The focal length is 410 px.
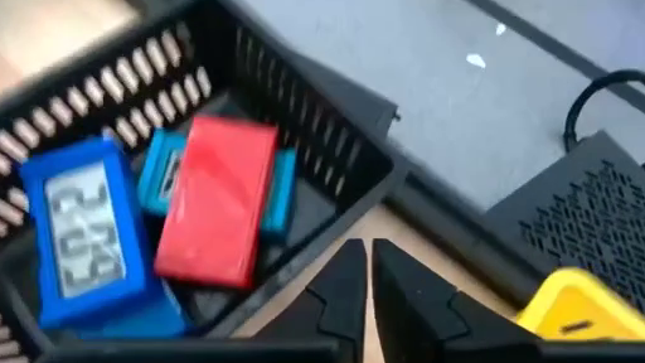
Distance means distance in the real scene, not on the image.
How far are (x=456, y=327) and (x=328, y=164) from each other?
11.7 cm

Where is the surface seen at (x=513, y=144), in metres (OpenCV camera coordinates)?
(0.542, -0.105, 1.151)

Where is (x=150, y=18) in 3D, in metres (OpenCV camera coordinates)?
(-0.070, -0.067, 0.167)

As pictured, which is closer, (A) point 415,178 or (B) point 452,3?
(A) point 415,178

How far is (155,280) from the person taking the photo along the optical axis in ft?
0.491

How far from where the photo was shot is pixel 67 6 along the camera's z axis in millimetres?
226

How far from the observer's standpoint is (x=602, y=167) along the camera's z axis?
51.4 centimetres

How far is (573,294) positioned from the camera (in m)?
0.121

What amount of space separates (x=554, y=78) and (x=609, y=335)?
4.433 feet

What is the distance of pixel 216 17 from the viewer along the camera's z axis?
0.171 metres

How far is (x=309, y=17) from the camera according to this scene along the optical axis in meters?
1.308

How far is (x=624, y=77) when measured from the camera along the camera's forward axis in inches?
40.19

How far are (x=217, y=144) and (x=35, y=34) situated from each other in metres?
0.139

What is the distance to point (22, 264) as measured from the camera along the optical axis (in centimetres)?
17.0

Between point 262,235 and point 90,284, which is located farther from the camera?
point 262,235

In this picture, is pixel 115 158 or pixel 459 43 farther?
pixel 459 43

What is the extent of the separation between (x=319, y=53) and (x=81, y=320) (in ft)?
3.929

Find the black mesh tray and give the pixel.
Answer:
(299,82)
